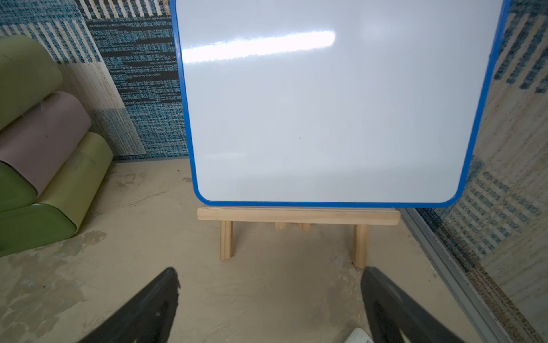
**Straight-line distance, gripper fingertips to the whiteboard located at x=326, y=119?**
153 mm

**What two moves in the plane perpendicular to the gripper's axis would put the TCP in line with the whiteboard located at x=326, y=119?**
right 55 mm, up 43 mm

